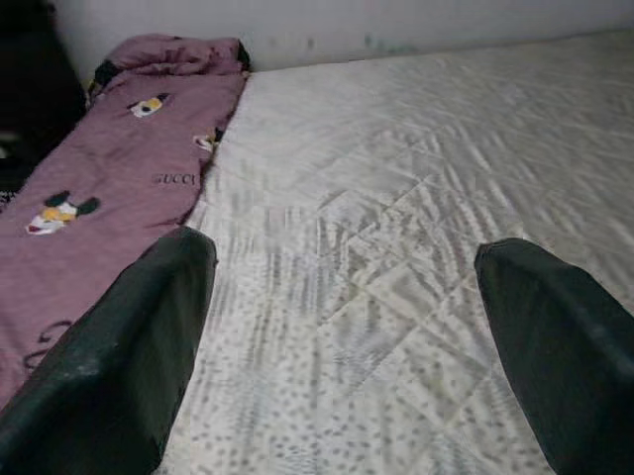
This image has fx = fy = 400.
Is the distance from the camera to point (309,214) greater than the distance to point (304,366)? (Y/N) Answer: Y.
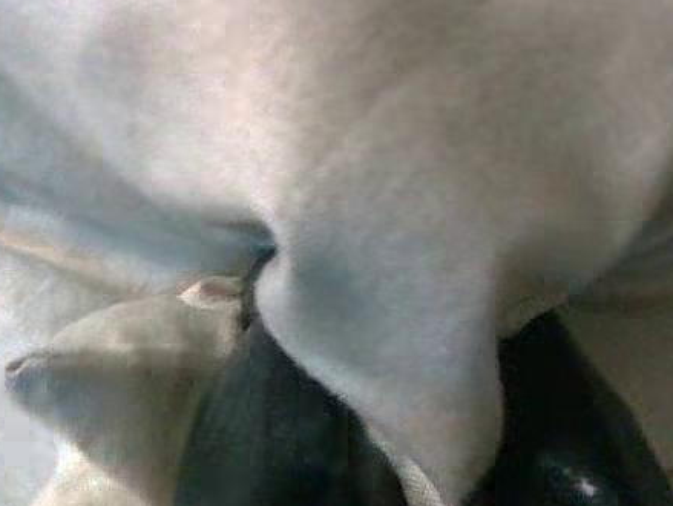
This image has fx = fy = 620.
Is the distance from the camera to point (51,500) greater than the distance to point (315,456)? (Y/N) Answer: Y.
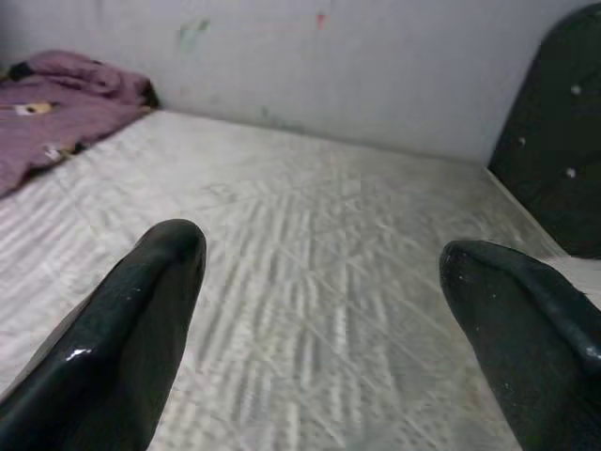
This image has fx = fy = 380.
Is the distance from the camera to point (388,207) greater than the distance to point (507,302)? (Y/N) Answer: Y.
